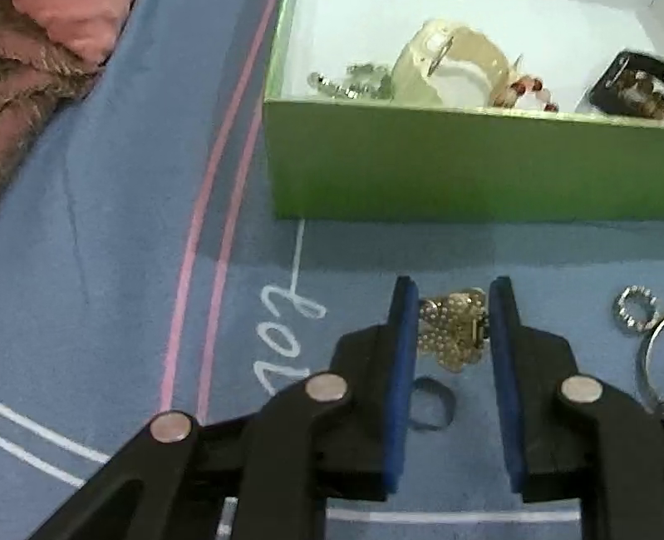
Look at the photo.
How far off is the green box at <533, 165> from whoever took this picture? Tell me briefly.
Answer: From the lens, the green box at <533, 165> is about 18.2 cm away.
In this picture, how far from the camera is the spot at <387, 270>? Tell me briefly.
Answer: The depth of the spot at <387, 270> is 21.3 cm.
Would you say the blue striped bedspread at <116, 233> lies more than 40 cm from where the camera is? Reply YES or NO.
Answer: NO.
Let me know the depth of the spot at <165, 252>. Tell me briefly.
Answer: From the viewpoint of this photo, the spot at <165, 252> is 21.2 cm away.
